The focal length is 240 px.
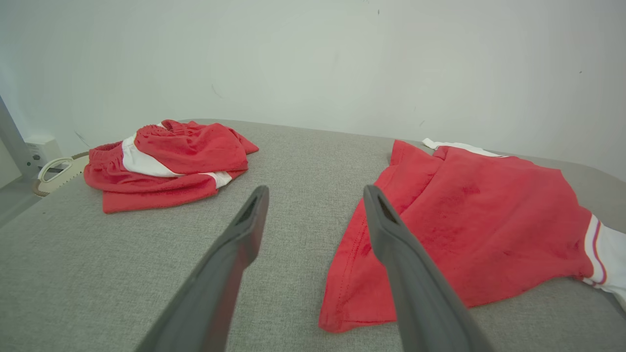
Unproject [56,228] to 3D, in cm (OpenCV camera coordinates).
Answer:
(-24.9, 5.8, 22.3)

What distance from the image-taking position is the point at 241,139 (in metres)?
0.360

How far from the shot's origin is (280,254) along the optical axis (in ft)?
0.693

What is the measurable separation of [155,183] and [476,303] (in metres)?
0.317

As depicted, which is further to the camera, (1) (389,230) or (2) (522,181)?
(2) (522,181)

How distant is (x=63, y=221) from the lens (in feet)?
0.759

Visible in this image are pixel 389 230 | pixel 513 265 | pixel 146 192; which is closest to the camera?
pixel 389 230

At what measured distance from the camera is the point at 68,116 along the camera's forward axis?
2.184 ft

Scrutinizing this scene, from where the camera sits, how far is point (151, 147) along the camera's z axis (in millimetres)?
248

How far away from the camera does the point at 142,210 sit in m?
0.241

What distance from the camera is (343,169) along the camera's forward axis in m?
0.328

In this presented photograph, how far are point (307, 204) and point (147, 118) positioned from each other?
0.625 metres

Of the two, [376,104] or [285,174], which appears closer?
[285,174]

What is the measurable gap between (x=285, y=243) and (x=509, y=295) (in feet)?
0.645

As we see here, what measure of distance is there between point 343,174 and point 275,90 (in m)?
0.381

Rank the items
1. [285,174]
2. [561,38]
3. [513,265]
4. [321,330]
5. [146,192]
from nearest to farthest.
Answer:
[321,330] → [513,265] → [146,192] → [285,174] → [561,38]

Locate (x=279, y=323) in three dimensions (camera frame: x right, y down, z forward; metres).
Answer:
(-0.021, 0.112, 0.171)

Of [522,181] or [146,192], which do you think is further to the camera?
[522,181]

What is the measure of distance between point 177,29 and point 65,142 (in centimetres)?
52.5

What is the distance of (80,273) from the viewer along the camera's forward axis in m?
0.189

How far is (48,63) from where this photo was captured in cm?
59.8

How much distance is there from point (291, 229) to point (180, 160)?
0.138m

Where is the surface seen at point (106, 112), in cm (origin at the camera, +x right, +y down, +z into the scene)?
(-57.0, -16.2, 65.6)
